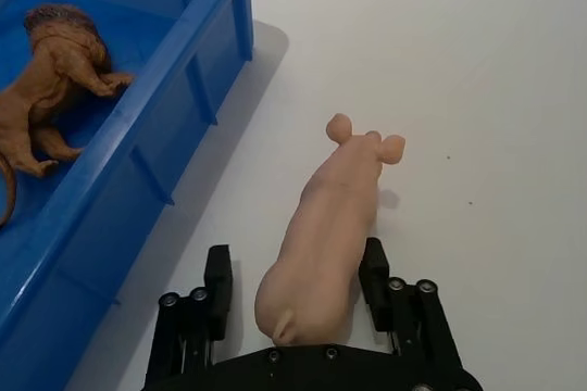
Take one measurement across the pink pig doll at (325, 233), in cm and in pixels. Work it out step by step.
Real size ≈ 2.6 cm
Endpoints: (289, 222), (364, 246)
Size in the image = √((364 - 289)² + (246 - 222)²) = 79 px
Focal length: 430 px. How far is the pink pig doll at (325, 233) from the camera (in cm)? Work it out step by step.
Depth = focal length · real size / size in the image = 430 · 2.6 / 79 = 14.2 cm
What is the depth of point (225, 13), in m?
0.196
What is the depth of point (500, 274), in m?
0.183
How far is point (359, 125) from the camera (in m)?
0.225
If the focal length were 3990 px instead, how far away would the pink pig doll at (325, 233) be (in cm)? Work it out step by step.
Depth = focal length · real size / size in the image = 3990 · 2.6 / 79 = 131.3 cm
